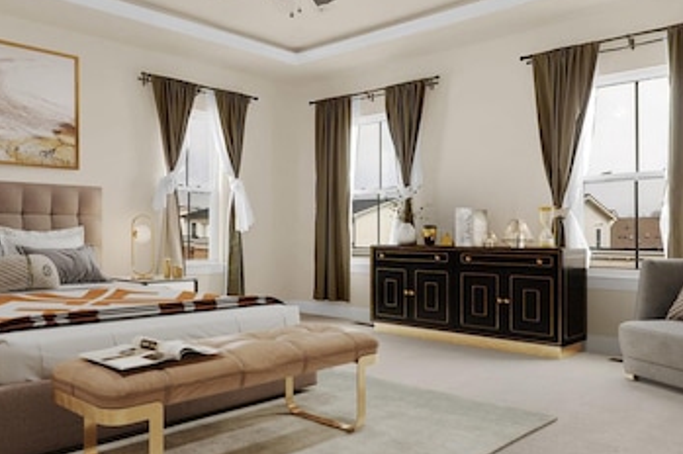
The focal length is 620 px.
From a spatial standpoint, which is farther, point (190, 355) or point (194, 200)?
point (194, 200)

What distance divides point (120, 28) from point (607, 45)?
4328mm

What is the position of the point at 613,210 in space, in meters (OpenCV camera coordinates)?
(2.37, -0.14, 5.72)

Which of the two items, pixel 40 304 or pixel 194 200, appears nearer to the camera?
pixel 40 304

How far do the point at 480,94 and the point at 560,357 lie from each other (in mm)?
2636

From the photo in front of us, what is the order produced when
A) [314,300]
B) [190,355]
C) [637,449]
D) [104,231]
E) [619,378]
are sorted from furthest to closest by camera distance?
[314,300], [104,231], [619,378], [637,449], [190,355]

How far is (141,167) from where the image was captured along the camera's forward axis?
611 cm

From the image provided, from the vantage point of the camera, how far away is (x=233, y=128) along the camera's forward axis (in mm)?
6979

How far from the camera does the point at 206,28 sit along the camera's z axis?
598 cm

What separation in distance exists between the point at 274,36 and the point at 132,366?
4850 mm

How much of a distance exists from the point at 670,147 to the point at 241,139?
4.22 metres

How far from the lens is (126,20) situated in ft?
17.6

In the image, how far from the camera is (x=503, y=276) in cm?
560

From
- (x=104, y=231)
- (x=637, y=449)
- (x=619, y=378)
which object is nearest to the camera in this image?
(x=637, y=449)

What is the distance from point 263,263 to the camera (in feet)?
24.8

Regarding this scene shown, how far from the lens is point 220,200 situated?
701 cm

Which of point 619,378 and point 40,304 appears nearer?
point 40,304

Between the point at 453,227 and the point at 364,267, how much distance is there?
4.08ft

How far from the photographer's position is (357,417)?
10.7 ft

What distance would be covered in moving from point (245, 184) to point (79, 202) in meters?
2.24

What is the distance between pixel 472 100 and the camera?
6.37 metres

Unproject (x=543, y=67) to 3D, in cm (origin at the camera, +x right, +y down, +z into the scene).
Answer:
(180, -145, 584)

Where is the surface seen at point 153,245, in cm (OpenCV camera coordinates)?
(-195, 19, 618)
